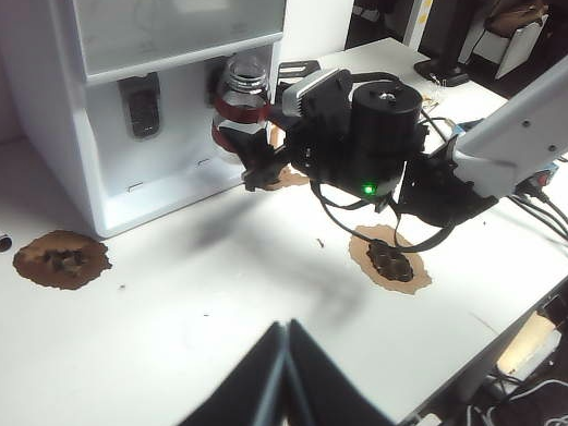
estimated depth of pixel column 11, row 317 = 51cm.
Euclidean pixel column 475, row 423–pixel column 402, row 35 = 173cm.
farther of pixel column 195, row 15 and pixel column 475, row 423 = Pixel column 475, row 423.
